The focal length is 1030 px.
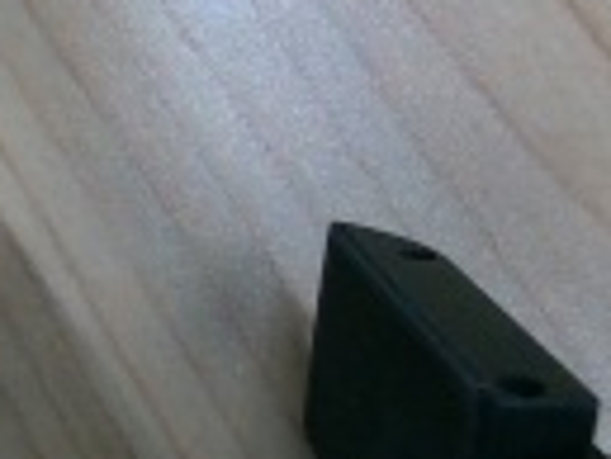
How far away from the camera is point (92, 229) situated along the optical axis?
114 millimetres

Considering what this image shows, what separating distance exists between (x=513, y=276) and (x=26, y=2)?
6.4 centimetres

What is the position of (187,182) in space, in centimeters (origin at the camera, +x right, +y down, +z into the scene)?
(-1.4, -0.5, 11.8)

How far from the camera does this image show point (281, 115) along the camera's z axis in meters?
0.123

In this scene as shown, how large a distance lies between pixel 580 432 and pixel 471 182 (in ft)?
0.178

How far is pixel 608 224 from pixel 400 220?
0.91 inches

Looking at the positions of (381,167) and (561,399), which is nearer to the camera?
(561,399)

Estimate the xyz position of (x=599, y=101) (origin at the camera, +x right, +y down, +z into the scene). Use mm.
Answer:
(32, -15, 131)

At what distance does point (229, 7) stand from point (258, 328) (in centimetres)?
3.9

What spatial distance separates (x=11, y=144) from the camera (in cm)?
11.5

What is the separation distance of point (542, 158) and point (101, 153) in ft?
0.165

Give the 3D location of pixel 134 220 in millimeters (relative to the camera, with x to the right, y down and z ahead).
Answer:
(-19, -1, 116)

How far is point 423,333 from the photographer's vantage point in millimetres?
79

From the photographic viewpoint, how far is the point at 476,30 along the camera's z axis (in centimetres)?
13.1

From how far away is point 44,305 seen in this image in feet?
0.364

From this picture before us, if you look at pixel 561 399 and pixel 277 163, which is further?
pixel 277 163

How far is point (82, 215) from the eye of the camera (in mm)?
115

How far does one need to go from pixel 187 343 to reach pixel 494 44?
0.168ft

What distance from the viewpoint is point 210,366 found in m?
0.113

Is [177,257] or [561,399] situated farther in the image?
[177,257]

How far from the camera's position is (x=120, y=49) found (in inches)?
4.75
